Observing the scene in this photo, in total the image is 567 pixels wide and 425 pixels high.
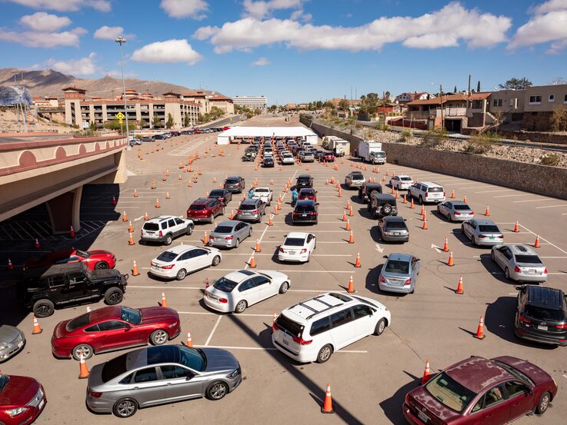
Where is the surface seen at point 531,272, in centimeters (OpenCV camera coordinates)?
(975, 235, 1567)

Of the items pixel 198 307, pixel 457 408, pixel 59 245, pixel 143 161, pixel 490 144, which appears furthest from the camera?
pixel 143 161

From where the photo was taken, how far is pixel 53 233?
1023 inches

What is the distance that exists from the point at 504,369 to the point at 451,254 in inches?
460

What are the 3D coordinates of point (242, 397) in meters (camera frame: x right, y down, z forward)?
(-0.96, 4.36, 9.46)

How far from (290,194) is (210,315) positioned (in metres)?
22.2

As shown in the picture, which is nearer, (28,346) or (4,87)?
(28,346)

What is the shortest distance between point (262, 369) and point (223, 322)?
3209 mm

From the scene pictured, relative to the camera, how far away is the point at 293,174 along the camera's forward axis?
153 feet

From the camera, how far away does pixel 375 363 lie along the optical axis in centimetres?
1077

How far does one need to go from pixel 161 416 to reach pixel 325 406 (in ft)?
11.9

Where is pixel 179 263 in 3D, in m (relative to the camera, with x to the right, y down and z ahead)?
(-4.40, 2.15, 17.10)

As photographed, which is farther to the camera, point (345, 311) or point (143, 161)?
point (143, 161)

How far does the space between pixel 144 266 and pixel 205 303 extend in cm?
625

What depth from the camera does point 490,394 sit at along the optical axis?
25.8 ft

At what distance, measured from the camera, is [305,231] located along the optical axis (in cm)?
2469

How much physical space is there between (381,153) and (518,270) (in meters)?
37.7

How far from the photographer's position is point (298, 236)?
767 inches

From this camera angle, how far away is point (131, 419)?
8.90m

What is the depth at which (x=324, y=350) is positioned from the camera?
10.8m

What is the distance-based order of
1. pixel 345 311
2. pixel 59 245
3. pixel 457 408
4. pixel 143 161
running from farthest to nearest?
pixel 143 161
pixel 59 245
pixel 345 311
pixel 457 408

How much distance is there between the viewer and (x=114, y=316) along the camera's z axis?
1180 cm

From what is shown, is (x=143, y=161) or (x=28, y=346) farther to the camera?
(x=143, y=161)
